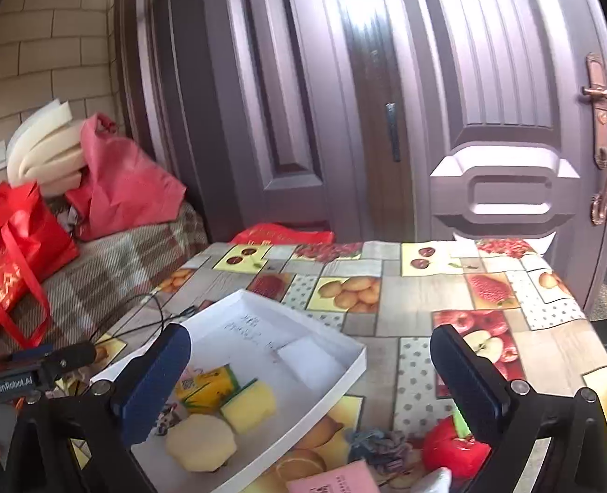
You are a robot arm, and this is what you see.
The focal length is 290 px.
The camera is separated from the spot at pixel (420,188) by 77.7 cm.
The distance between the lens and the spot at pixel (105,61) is 74.5 cm.
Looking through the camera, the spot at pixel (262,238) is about 94.9 cm away.
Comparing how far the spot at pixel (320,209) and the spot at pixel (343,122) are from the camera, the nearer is the spot at pixel (343,122).
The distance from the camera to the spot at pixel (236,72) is 81.0 cm.
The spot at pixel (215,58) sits 80.8 cm from the camera.
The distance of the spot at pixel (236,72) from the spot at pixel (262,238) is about 57.3 cm.
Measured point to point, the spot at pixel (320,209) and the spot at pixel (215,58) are 65.1 cm apart.
